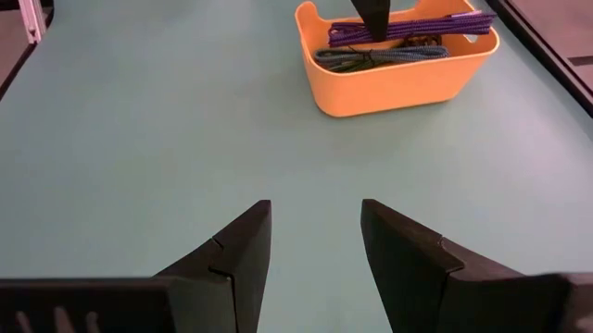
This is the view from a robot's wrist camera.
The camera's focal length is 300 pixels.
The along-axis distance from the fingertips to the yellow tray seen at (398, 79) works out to 22 cm.
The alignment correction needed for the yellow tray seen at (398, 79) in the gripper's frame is 9 cm to the right and 3 cm up.
